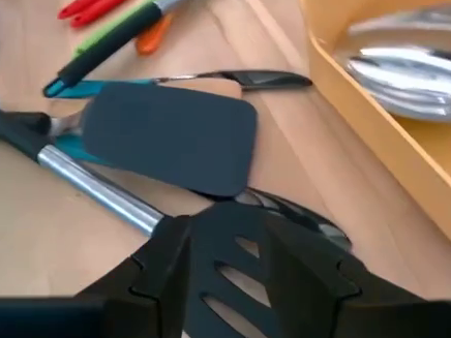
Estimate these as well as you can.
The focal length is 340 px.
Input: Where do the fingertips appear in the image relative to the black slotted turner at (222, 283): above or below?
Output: above
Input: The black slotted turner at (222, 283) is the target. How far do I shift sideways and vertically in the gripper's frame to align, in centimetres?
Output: 0.4 centimetres right / 6.8 centimetres down
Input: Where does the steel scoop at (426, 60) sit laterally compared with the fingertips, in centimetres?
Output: 12.8 centimetres right
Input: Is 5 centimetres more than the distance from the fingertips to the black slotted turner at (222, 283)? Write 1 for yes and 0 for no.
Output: 0
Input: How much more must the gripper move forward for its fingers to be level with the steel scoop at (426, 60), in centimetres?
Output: 11.6 centimetres
